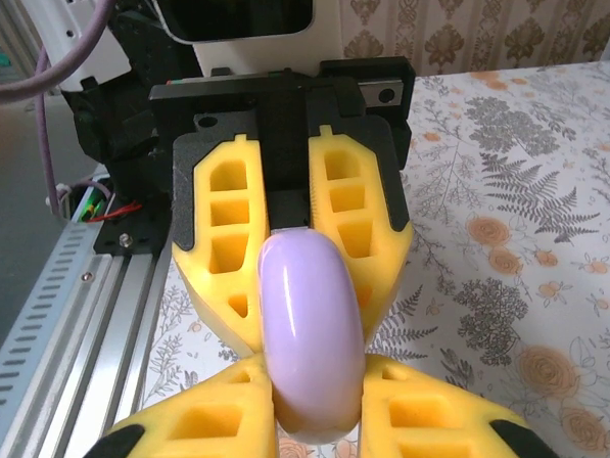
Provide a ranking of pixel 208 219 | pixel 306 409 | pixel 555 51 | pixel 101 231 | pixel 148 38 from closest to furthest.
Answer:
pixel 306 409, pixel 208 219, pixel 148 38, pixel 101 231, pixel 555 51

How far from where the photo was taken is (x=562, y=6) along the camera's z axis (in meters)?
0.652

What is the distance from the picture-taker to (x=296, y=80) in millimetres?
135

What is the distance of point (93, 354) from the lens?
333 mm

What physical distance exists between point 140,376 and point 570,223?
42.5cm

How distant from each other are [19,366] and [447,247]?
389mm

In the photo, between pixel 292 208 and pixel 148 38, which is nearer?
pixel 292 208

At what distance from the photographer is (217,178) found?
0.117 m

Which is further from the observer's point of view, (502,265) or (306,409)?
(502,265)

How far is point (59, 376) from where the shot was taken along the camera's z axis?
0.319 metres

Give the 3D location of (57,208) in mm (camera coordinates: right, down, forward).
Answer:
(-281, -24, 453)

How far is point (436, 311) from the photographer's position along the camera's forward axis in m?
0.338

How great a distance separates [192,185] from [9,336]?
0.344 meters

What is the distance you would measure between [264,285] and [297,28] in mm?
89

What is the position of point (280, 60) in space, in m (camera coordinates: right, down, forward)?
(-0.009, -0.061, 0.144)

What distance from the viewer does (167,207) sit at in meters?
0.444

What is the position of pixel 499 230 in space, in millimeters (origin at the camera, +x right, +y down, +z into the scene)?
(195, 2, 396)

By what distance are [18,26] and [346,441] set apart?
2.385 feet

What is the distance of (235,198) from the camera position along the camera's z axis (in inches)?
4.45

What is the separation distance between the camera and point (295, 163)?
153 millimetres

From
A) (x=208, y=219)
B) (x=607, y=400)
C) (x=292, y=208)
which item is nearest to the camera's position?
(x=208, y=219)

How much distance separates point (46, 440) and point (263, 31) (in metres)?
0.317

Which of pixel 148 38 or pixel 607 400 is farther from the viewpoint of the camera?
pixel 607 400
